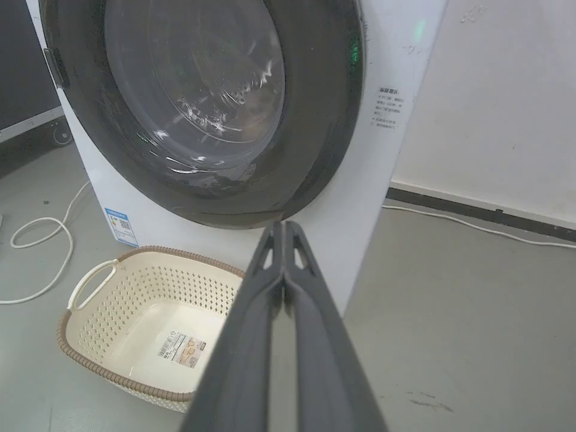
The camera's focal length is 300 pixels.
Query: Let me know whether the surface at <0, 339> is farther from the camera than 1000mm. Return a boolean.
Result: False
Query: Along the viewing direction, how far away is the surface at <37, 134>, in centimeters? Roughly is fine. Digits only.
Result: 122
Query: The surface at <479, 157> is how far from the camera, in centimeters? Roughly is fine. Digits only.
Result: 86
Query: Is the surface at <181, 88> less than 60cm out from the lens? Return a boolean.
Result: True
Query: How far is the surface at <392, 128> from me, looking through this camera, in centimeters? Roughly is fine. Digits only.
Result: 36
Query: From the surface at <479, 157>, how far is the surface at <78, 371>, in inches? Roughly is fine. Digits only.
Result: 44
